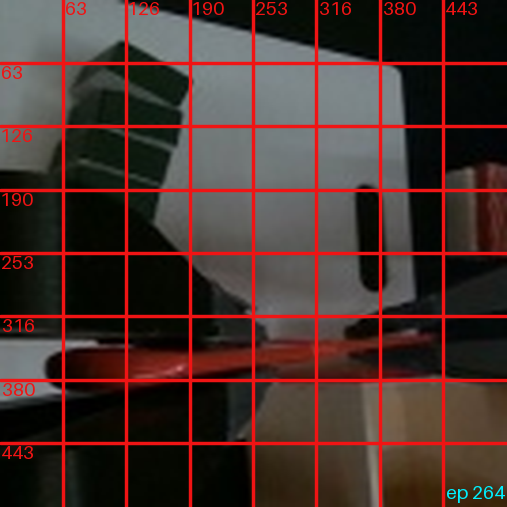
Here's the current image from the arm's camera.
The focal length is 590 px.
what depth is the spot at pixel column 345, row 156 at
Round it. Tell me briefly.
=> Estimated at 40 cm.
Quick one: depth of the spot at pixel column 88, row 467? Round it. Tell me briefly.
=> Approximately 7 cm.
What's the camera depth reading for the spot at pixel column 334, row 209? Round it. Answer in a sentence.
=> The spot at pixel column 334, row 209 sits about 39 cm away.
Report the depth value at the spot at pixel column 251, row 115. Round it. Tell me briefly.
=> Somewhere near 38 cm.
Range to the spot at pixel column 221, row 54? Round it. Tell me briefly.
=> 37 cm from the camera.
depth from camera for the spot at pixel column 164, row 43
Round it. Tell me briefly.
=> Around 36 cm.
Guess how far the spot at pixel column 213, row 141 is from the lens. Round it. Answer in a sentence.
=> The depth is 36 cm.
